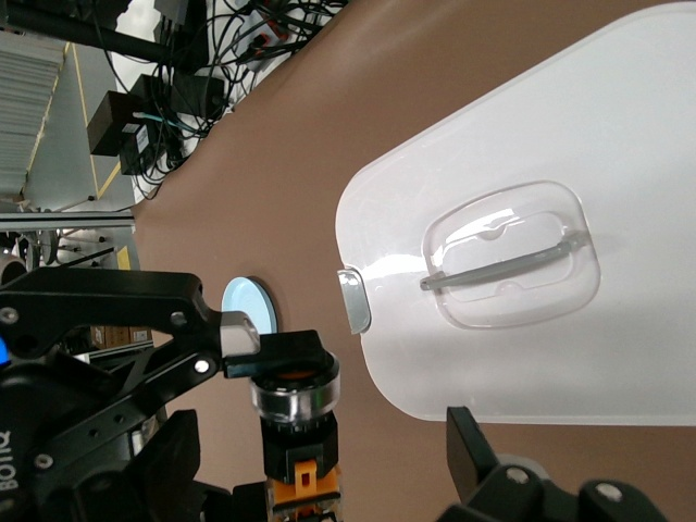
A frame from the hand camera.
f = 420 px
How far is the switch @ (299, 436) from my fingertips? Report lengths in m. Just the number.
0.017
